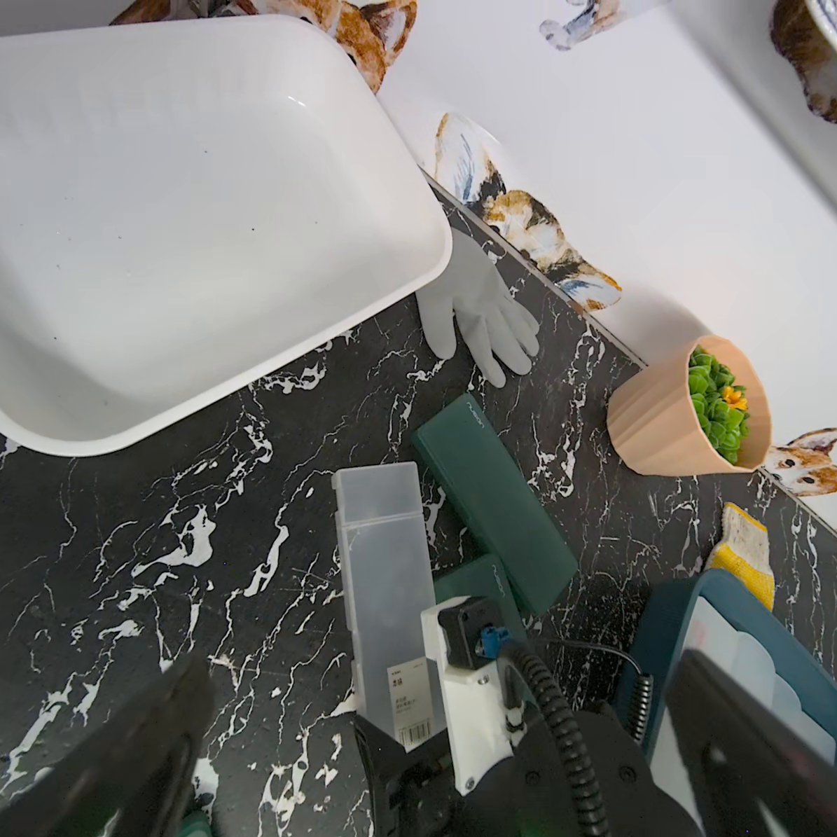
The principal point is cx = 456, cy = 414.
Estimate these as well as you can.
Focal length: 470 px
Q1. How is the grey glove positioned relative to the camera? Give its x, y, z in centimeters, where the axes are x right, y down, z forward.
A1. 2.3, -10.8, 47.5

